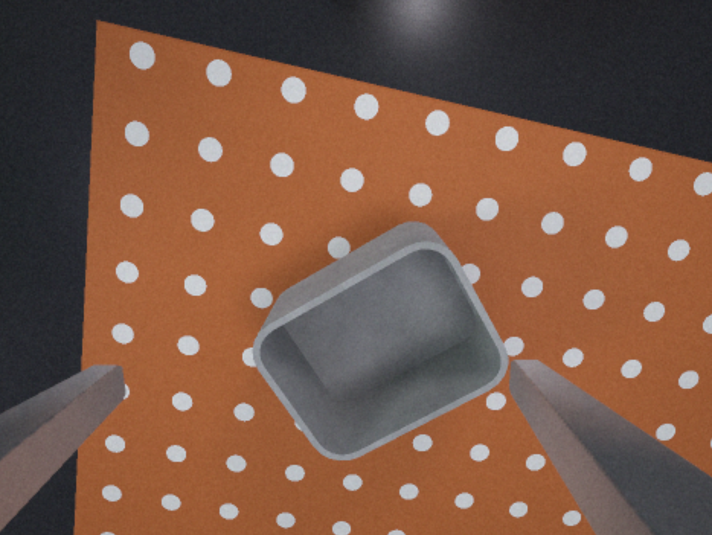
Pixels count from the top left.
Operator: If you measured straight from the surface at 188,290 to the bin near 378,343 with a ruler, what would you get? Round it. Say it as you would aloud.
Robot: Seventeen centimetres.
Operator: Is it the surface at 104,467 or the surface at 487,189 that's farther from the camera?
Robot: The surface at 104,467.
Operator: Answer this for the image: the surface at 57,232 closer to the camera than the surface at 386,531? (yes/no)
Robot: No.
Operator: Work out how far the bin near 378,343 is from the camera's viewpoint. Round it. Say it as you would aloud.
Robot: Forty-two centimetres.
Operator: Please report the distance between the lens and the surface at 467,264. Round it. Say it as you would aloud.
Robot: Forty centimetres.
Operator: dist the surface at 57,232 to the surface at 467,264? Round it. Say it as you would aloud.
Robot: One hundred thirty-one centimetres.
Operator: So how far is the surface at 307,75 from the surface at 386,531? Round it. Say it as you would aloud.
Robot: Forty-three centimetres.
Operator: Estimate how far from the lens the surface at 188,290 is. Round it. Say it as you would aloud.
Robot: Forty-one centimetres.
